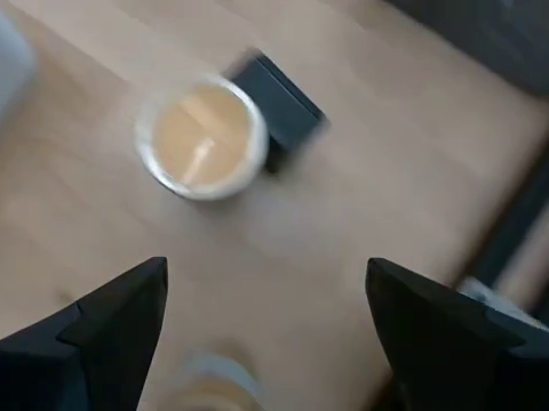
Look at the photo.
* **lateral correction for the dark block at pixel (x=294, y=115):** right
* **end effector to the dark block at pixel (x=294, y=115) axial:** 0.11 metres
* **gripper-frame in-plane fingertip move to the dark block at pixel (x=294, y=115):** 0.02 metres to the right / 0.03 metres up
